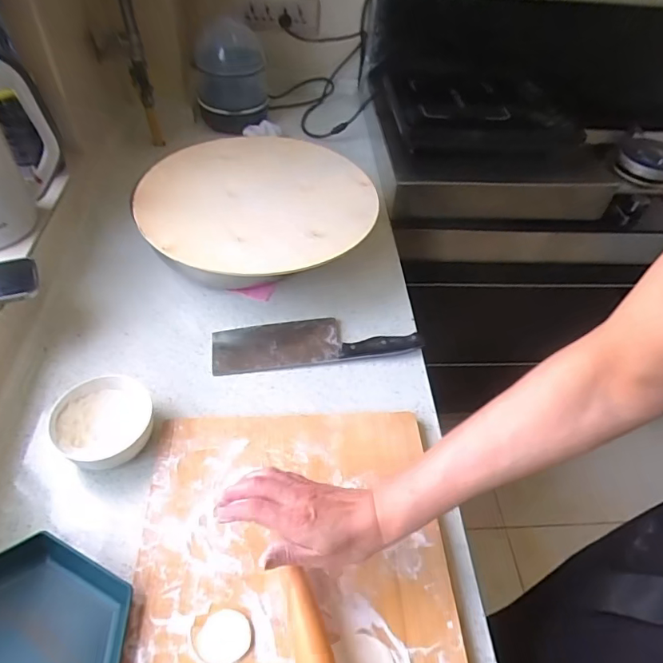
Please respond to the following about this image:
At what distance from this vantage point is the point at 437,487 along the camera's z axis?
41.2 centimetres

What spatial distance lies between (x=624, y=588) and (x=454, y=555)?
17.7 centimetres

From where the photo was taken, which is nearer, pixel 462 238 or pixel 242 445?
pixel 242 445

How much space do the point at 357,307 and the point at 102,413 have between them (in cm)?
38.4

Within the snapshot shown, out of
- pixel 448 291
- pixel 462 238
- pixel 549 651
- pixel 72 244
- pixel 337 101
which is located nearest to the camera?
pixel 549 651

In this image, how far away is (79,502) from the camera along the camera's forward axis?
1.774 ft

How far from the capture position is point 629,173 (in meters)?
1.16

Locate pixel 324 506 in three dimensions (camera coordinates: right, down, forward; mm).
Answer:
(-6, 153, 431)

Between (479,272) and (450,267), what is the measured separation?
0.233 feet

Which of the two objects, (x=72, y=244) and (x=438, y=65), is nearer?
(x=72, y=244)

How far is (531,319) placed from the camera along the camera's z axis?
117.1 centimetres

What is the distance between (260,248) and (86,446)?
323 mm

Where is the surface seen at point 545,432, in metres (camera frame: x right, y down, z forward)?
(0.168, 0.079, 0.386)

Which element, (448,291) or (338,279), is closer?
(338,279)

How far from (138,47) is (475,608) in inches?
40.03

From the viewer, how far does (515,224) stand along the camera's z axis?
3.125 feet

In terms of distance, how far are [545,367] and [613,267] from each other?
31.35 inches

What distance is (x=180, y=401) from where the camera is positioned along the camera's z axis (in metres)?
0.63

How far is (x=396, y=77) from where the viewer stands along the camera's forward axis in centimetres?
108.0

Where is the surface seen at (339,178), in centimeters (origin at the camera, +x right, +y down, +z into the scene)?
(1.2, -24.4, 78.3)

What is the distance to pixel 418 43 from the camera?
1.12 m

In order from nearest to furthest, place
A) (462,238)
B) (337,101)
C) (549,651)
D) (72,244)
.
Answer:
1. (549,651)
2. (72,244)
3. (462,238)
4. (337,101)

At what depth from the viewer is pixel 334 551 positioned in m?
0.42
